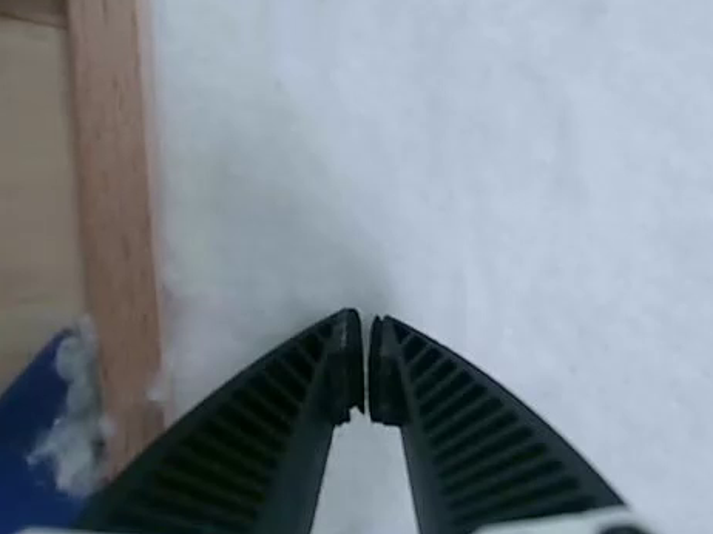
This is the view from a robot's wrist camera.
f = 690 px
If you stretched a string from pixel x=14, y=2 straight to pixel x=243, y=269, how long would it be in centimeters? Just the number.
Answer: 5.2
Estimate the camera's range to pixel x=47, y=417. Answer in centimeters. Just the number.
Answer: 11.3
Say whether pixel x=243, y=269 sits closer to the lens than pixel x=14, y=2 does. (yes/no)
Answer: no
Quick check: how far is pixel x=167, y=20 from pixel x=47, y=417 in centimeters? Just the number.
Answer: 6.4
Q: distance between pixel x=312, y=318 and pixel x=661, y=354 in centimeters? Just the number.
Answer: 6.8
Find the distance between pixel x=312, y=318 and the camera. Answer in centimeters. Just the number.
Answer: 12.7
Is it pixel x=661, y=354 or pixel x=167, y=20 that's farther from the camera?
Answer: pixel x=661, y=354
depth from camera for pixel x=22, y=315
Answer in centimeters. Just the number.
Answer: 11.4
